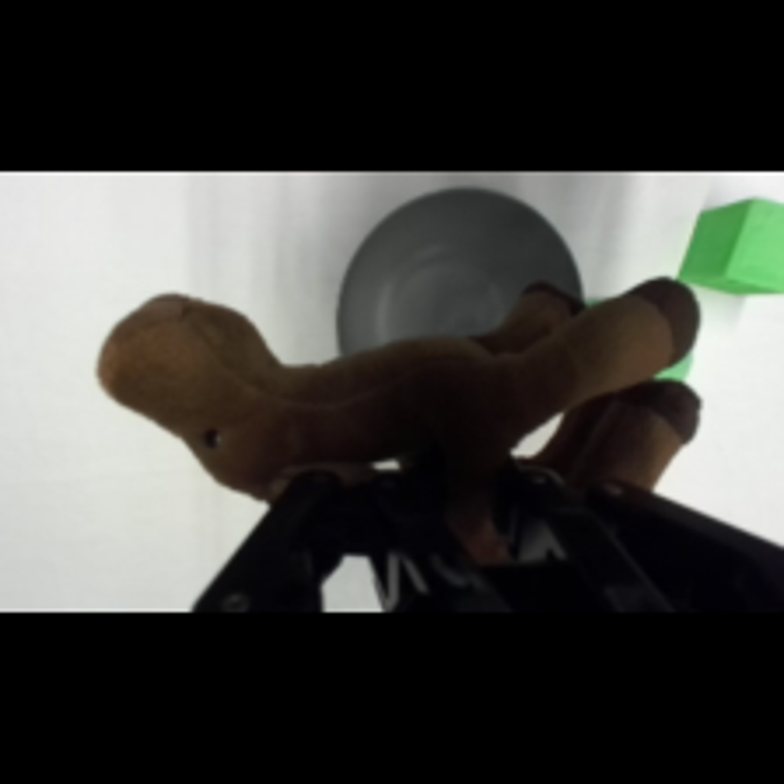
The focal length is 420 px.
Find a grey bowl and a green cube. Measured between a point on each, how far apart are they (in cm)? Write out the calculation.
Grey bowl: pixel (446, 264), depth: about 34.1 cm
Green cube: pixel (736, 250), depth: about 30.6 cm
Offset in the image plane: about 20.5 cm
Depth offset = 34.1 - 30.6 = 3.5 cm
Straight-line distance = sqrt(offset in the image plane^2 + depth offset^2) = sqrt(20.5^2 + 3.5^2) = 20.8 cm
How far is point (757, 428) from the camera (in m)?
0.39
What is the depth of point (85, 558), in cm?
39.1
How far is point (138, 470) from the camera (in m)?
0.38
